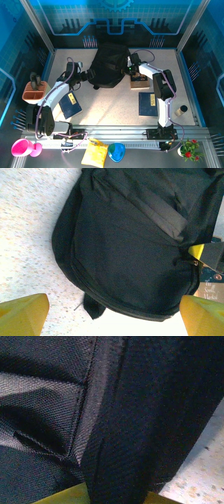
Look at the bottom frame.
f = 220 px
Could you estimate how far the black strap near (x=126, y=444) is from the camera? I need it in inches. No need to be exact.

2 in.

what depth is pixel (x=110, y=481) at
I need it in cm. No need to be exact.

6 cm.

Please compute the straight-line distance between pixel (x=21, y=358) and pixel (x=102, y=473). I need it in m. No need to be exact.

0.09 m.

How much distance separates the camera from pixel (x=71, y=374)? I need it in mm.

110 mm.

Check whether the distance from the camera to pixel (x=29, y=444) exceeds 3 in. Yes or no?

Yes.

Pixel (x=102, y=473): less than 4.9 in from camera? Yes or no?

Yes.

